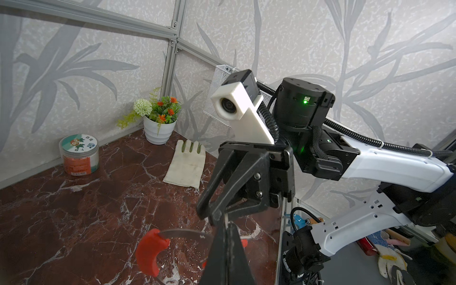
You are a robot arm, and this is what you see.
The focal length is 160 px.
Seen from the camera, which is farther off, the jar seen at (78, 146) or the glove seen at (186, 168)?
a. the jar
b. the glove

b. the glove

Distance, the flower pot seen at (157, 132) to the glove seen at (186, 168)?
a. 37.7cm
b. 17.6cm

b. 17.6cm

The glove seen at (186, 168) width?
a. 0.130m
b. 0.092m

a. 0.130m

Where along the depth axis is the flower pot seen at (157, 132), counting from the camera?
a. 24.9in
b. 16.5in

a. 24.9in

